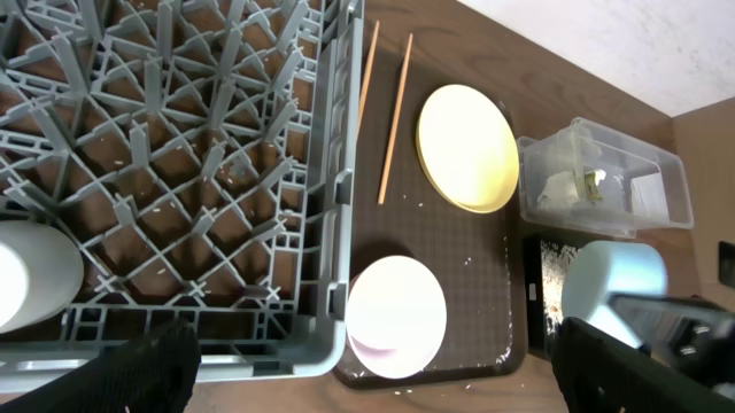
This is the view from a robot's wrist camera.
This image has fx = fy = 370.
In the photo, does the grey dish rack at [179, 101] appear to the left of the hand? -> yes
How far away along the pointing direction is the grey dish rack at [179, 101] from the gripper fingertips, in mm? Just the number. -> 285
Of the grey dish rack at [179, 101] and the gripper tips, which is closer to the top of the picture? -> the grey dish rack at [179, 101]
